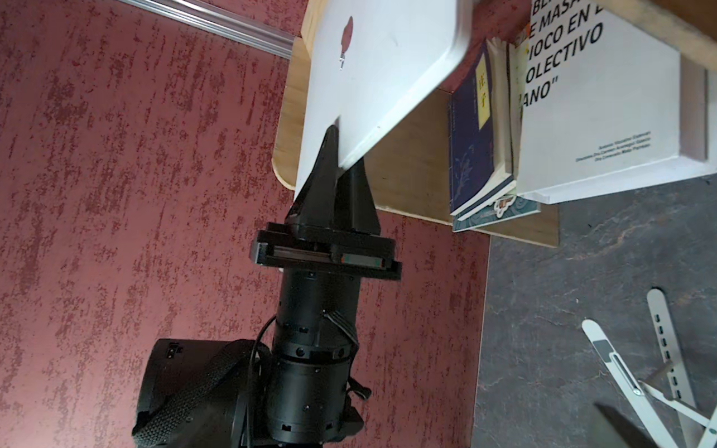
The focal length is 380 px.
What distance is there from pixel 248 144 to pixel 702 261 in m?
0.778

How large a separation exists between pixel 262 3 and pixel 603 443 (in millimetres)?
844

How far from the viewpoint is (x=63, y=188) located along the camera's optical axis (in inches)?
28.72

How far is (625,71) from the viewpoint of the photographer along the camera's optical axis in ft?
0.838

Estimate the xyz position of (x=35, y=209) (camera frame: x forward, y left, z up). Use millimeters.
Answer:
(717, 548, 24)

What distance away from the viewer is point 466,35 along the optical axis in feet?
0.432

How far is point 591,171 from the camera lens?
27.3 cm

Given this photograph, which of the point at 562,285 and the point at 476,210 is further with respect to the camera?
the point at 562,285

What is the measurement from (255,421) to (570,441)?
1.661ft

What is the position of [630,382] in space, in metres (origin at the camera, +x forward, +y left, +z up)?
(0.368, -0.290, -0.157)

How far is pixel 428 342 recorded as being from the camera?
82.5 centimetres

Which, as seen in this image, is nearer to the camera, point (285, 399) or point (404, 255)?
point (285, 399)

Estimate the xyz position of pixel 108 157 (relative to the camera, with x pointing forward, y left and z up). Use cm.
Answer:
(74.9, 45.2, 11.5)

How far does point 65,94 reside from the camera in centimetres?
74.2

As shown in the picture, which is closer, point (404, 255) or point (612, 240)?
point (612, 240)

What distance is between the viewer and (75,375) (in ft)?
2.313

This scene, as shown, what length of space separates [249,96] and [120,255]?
0.375 metres

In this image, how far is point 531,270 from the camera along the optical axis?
2.198 feet

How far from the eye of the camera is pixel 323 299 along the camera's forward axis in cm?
26.0

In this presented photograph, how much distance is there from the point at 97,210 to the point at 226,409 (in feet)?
2.063

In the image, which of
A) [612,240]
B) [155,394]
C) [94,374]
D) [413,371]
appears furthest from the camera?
[413,371]

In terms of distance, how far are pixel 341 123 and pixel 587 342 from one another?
19.66 inches

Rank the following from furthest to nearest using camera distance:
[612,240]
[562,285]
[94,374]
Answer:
[94,374]
[562,285]
[612,240]
